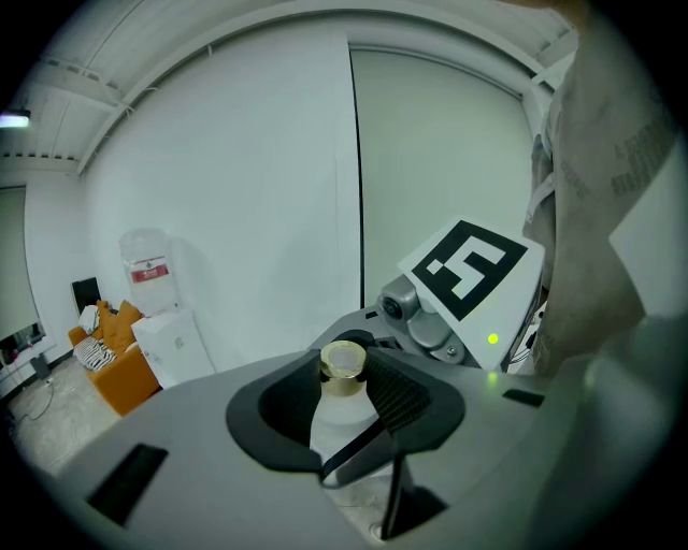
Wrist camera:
> which is deeper the spot at 367,291 or the spot at 242,226
Use a full sentence.
Of the spot at 367,291 and the spot at 242,226, the one with the larger depth is the spot at 367,291.
> Distance of the spot at 418,211 from the lens? Round it. Use a full sentence.
Seen from the camera, the spot at 418,211 lies at a depth of 32 in.
> So how far away from us is the spot at 239,153 in this picture? Round it. Use a full sentence.
The estimated depth of the spot at 239,153 from the camera is 24 in.
> Let me know the depth of the spot at 298,299. Round it. Use a full sentence.
In camera coordinates, the spot at 298,299 has a depth of 30 in.
> What's the depth of the spot at 339,131 in this frame? Round it. Use a full sentence.
The range from the camera to the spot at 339,131 is 24 in.
> How much is the distance from the spot at 367,291 to the spot at 239,153? Round it. Use a full sentence.
A string stretched from the spot at 367,291 to the spot at 239,153 would measure 40 in.
